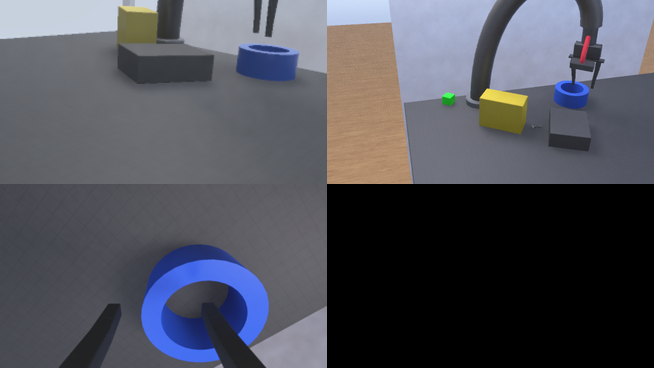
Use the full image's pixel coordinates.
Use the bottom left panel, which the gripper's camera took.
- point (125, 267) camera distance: 7.0 in
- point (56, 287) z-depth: 7.5 in
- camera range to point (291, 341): 17.2 in
